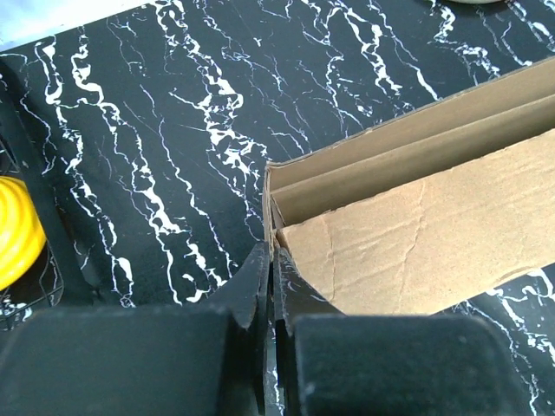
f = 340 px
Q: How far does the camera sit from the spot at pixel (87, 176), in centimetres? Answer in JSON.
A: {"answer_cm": 36.9}
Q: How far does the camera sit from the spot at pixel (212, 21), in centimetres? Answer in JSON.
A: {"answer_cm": 45.1}
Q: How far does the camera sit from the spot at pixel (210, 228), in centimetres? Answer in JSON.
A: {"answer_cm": 35.0}
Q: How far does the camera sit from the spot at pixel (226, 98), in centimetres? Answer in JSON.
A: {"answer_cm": 40.7}
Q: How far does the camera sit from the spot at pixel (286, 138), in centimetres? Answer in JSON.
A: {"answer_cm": 38.9}
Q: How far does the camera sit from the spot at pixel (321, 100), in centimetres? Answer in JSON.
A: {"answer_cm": 40.8}
